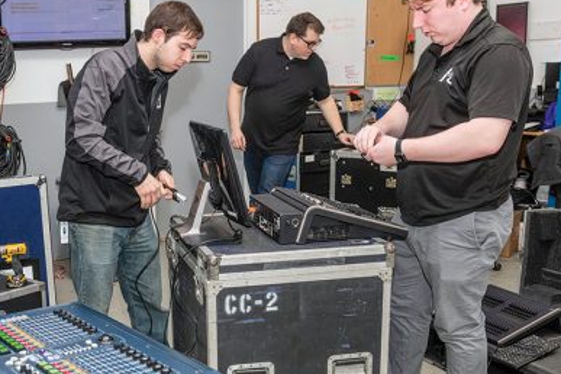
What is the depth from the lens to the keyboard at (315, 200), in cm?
248.4
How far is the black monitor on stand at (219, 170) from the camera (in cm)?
241.2
